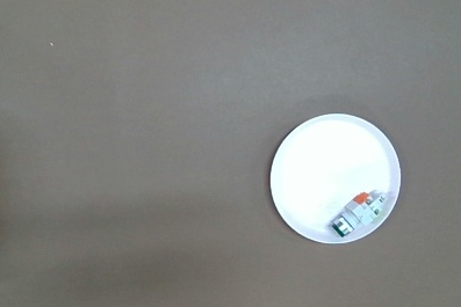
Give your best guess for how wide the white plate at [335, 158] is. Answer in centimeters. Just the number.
18.3

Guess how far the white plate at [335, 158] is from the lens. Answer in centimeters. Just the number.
64.2

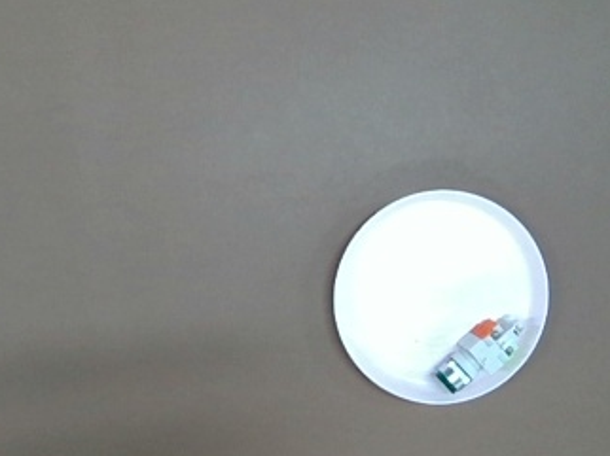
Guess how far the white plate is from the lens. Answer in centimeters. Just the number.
63.6

